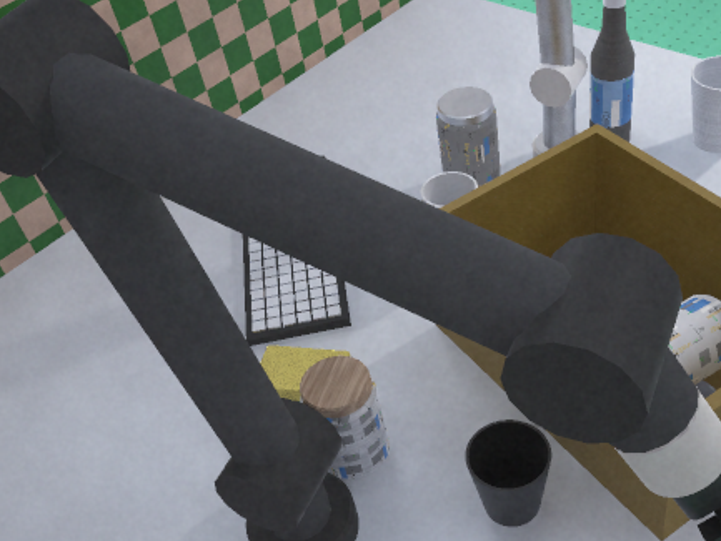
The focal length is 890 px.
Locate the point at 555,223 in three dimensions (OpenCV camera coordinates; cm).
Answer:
(24.1, -5.8, 109.5)

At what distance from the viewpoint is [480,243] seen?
0.51m

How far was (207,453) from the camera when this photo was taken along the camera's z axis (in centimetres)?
101.0

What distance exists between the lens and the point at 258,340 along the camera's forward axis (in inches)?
43.87

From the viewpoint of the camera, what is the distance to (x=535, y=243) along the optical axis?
109.5cm

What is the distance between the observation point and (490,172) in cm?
122.9

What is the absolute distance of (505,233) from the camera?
1.05 meters

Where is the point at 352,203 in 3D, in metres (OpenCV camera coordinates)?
(-0.004, -0.038, 0.522)

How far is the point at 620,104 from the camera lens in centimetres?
124.0

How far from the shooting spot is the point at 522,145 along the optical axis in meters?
1.33
